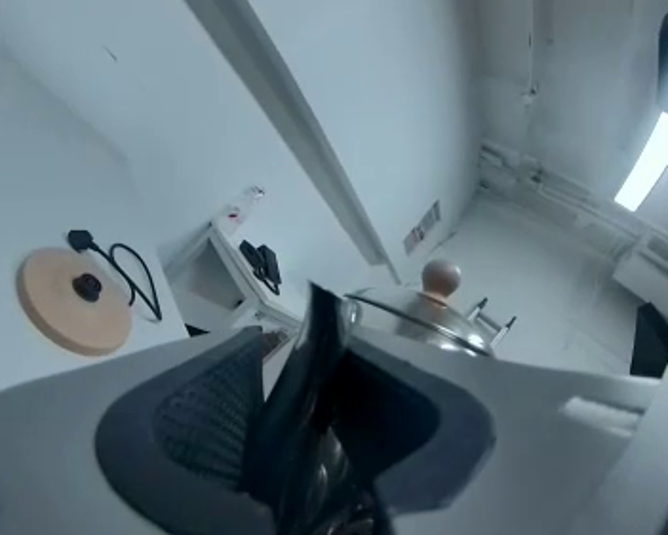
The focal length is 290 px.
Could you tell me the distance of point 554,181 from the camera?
94.02 inches

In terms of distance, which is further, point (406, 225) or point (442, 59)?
point (406, 225)

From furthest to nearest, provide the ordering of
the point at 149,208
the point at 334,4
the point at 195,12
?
1. the point at 149,208
2. the point at 334,4
3. the point at 195,12

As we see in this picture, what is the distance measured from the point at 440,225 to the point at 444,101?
4.881 feet

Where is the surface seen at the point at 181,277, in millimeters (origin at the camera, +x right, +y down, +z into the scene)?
(-834, 81, 1482)

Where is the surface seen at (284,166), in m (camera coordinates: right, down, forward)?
(-0.262, -0.536, 1.453)

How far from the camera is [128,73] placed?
0.707 metres

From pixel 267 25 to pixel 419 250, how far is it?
2657 mm

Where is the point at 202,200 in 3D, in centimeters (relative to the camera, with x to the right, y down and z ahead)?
(-63.4, -30.4, 127.0)

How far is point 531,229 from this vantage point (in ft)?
9.886

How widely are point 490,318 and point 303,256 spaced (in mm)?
2093

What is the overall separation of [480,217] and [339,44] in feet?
9.408

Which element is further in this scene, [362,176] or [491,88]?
[491,88]

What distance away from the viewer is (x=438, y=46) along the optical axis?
1.434 meters

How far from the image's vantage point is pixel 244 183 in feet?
4.462

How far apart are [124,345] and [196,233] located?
117.4 centimetres

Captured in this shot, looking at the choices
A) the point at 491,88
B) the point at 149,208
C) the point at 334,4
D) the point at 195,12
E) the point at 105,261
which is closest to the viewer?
the point at 105,261

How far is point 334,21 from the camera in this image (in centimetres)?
93.8

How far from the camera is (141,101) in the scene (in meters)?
0.805

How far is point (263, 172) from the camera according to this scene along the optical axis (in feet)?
4.553

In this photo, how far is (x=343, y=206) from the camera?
1997 millimetres

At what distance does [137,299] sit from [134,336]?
8.3cm

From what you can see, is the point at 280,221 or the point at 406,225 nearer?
the point at 280,221
